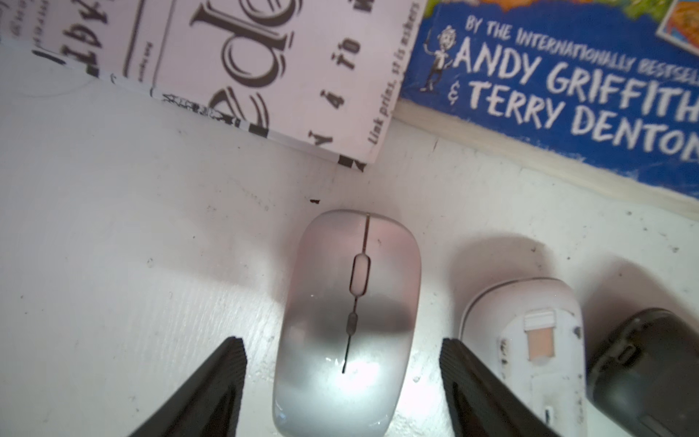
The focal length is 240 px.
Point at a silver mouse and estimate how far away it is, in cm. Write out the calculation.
Position in the image: (346, 339)
Endpoints: (284, 317), (411, 339)
Size in pixels = √((411 - 284)² + (339 - 317)²) = 129 px
Actual size ≈ 5.7 cm
Distance from the camera = focal length × actual size / size in pixels = 240 × 5.7 / 129 = 10.6 cm
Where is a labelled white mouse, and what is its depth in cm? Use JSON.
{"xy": [522, 319], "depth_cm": 10.6}
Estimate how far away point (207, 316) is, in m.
0.123
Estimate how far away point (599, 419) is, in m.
0.139
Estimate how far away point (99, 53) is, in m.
0.072
